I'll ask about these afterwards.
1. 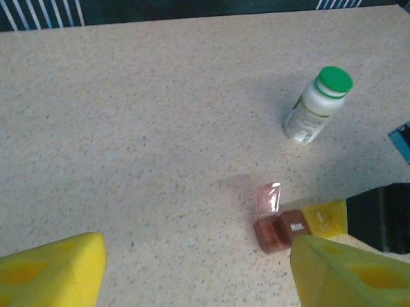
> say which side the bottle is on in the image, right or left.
Right
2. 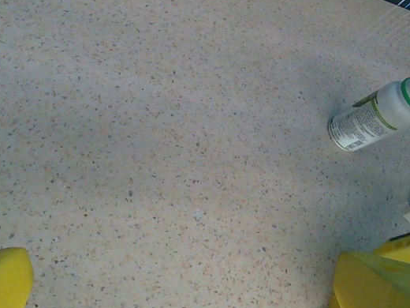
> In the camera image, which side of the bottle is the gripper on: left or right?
Left
